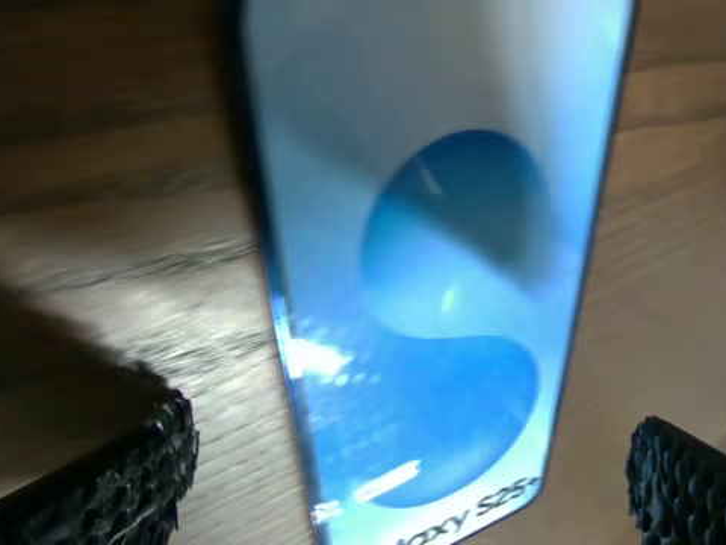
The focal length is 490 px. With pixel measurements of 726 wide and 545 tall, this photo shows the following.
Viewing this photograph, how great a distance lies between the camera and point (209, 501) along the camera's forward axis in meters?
0.11

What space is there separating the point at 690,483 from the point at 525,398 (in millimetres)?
60

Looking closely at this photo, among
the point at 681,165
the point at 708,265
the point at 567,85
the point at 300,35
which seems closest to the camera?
the point at 300,35

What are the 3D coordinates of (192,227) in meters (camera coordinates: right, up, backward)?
(-0.028, 0.007, -0.084)

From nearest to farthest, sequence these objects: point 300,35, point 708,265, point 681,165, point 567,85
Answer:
point 300,35 → point 567,85 → point 681,165 → point 708,265

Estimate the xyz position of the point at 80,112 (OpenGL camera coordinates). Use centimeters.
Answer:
(-3.8, 2.2, -7.0)

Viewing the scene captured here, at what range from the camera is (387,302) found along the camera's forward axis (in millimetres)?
96

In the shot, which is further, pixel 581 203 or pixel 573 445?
pixel 573 445

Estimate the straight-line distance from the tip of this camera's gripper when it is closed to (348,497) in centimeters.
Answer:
3.4

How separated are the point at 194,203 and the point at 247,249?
12mm

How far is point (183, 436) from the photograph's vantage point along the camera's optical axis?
0.325 feet

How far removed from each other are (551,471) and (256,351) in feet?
0.44

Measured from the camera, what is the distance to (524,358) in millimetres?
122

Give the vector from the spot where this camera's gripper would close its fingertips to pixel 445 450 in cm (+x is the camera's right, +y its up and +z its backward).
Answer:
(1.4, -1.3, -3.2)

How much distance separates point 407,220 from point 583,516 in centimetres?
19.0

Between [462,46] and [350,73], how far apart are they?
2.0 cm

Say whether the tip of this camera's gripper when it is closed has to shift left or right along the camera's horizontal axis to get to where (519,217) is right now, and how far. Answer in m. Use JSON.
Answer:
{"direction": "right", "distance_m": 0.025}

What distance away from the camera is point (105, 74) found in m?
0.07

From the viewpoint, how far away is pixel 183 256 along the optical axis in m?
0.09

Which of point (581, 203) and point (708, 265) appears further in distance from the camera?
point (708, 265)

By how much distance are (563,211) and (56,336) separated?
0.321 feet

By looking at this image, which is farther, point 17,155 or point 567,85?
point 567,85

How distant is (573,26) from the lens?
0.277 feet

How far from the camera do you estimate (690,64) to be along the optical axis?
0.12 m

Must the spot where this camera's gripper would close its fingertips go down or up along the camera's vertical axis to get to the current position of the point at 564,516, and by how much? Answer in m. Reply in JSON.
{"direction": "down", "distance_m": 0.070}

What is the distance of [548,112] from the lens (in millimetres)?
91

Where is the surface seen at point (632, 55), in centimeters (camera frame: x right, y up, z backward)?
(6.1, 4.9, -10.6)
